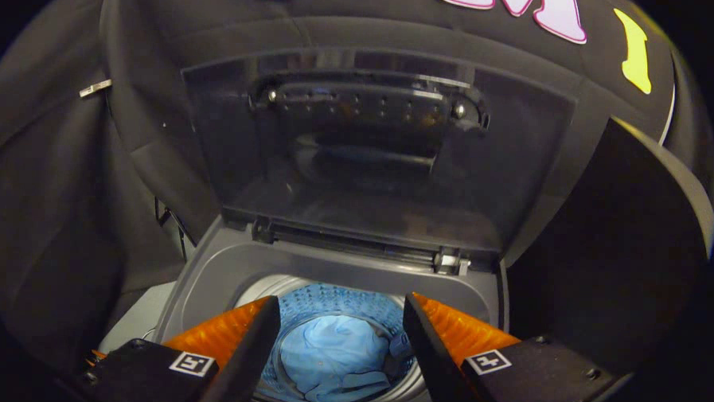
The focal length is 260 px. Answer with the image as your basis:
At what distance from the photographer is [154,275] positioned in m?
0.93

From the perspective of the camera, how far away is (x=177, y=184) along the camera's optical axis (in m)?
0.73

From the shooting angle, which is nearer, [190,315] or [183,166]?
[190,315]

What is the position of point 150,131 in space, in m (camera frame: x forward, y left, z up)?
(0.584, 0.624, 0.243)

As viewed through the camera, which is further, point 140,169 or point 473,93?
point 140,169

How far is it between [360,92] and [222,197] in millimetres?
214

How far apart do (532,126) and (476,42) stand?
344 mm

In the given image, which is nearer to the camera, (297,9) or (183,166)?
(297,9)

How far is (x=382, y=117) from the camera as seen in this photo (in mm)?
184

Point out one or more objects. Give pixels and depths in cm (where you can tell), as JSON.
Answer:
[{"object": "grey top-loading washing machine", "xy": [210, 277], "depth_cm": 26.7}, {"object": "dark panel", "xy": [631, 230]}, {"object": "light blue garment", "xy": [338, 368]}]

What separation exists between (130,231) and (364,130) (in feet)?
3.46

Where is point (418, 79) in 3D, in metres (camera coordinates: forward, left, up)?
(0.165, -0.045, 0.100)

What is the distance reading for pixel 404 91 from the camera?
0.17 m

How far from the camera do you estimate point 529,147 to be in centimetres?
17.7

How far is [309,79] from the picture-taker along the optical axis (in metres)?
0.17

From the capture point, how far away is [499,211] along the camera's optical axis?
226 millimetres

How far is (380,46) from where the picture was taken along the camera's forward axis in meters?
0.40

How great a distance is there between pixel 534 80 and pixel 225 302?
0.69 m
